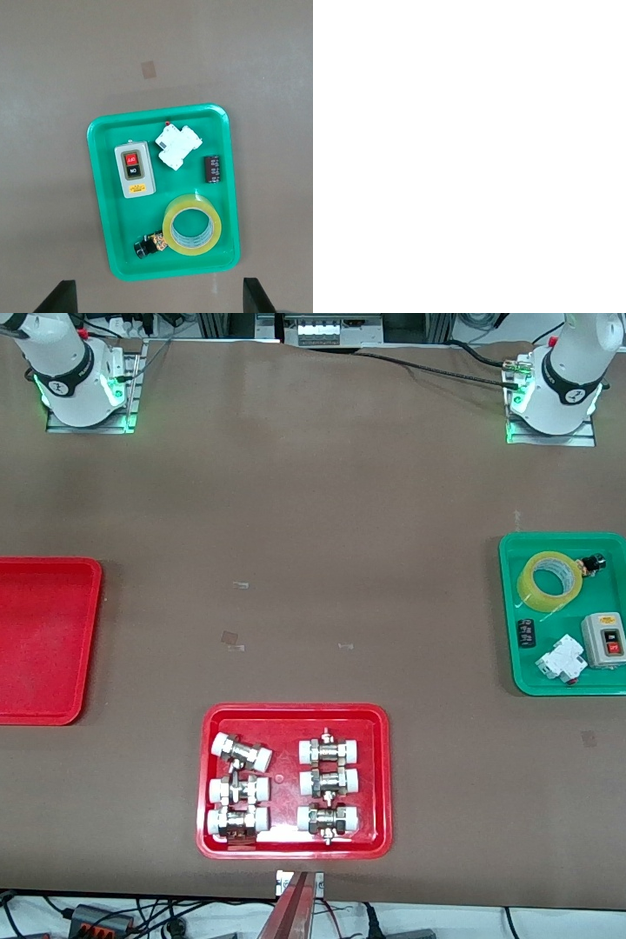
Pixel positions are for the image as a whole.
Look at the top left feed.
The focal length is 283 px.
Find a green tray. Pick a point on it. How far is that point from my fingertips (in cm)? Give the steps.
Where the fingertips would meet: at (161, 284), depth: about 16.4 cm
Green tray: at (108, 139), depth: about 54.4 cm
Ahead = object depth - fingertip depth = 54.4 - 16.4 = 38.0 cm
Right of the fingertips: about -12.7 cm
Down from the fingertips: about -13.6 cm
Total distance = sqrt(ahead^2 + right^2 + down^2) = sqrt(38.0^2 + (-12.7)^2 + (-13.6)^2) = 42.3 cm
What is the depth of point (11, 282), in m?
0.60
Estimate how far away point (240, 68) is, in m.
0.52
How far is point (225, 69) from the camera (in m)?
0.52
